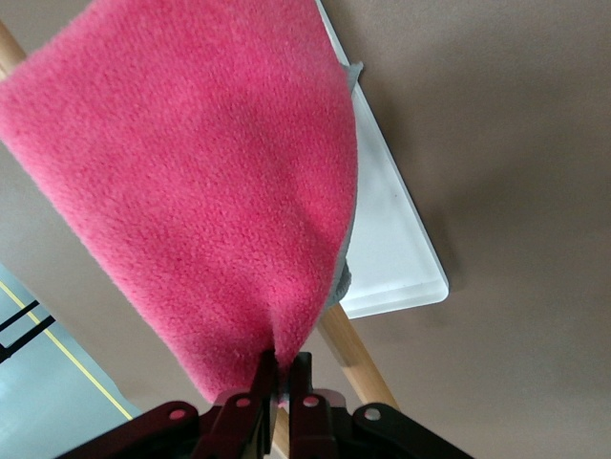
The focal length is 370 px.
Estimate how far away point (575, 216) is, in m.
0.205
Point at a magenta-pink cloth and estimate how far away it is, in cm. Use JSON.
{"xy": [183, 128], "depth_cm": 12.7}
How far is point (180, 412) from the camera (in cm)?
11.0
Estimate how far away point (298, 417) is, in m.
0.109
